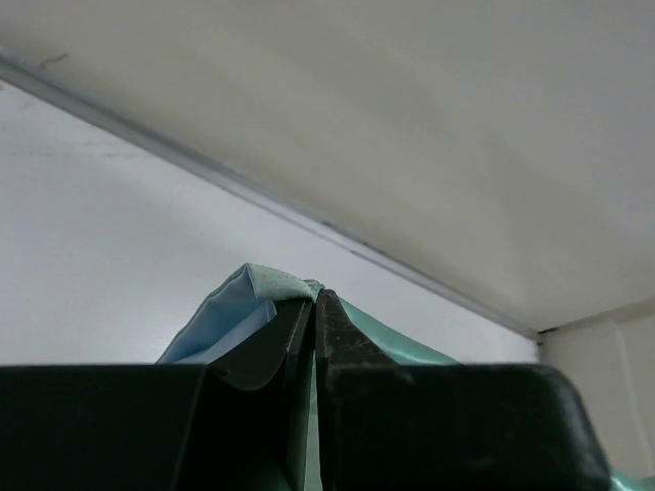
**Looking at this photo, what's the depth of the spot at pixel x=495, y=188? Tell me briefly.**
It's roughly 0.566 meters from the lens.

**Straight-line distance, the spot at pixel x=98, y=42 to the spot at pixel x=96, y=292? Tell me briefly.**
Estimated: 0.283 meters.

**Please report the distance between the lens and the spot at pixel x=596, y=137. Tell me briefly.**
0.471 meters, roughly.

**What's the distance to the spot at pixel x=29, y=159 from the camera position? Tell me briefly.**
The depth is 0.460 meters.

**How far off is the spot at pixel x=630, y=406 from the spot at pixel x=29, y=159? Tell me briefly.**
I get 1.034 meters.

